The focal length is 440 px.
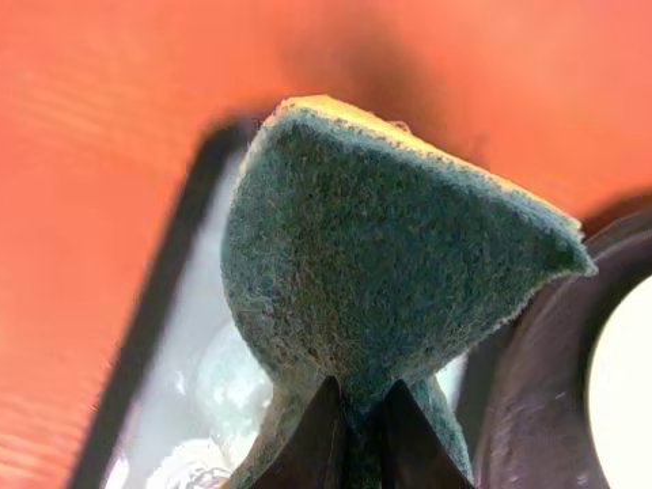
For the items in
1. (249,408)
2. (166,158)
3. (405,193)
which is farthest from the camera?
(166,158)

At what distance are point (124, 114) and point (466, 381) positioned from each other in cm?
26.2

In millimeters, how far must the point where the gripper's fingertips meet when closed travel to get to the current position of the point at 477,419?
189

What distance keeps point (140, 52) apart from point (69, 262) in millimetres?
137

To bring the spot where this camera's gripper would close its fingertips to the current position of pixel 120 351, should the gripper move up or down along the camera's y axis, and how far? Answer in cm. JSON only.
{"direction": "down", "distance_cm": 2.6}

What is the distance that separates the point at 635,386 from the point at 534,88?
0.206 m

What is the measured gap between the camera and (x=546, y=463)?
0.828 ft

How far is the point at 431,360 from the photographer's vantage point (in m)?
0.089

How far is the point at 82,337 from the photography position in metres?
0.258

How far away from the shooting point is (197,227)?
267 mm

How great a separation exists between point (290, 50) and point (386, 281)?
24.9 centimetres

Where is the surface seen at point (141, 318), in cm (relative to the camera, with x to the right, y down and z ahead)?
(-10.4, 4.2, 25.9)

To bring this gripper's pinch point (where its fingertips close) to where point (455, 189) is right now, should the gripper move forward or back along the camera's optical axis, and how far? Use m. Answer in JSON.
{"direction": "back", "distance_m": 0.019}

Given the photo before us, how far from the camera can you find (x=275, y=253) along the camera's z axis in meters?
0.092

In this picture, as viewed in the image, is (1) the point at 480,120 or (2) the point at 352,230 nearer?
(2) the point at 352,230

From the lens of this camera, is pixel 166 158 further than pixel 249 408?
Yes

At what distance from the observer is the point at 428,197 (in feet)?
0.253

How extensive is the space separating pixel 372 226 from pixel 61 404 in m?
0.247

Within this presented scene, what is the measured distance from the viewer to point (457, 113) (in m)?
0.290

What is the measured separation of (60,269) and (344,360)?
0.232 meters

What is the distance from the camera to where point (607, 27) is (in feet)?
1.006

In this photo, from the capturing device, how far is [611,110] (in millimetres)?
296

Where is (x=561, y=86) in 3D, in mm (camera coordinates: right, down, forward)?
(166, -112, 297)

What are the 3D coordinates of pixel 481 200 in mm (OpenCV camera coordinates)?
(27, -8, 75)

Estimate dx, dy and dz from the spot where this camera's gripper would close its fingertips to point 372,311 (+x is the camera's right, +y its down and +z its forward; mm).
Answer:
(2, -21, -9)

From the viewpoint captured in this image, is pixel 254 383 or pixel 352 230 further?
pixel 254 383

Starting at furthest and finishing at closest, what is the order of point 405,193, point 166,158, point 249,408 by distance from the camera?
1. point 166,158
2. point 249,408
3. point 405,193
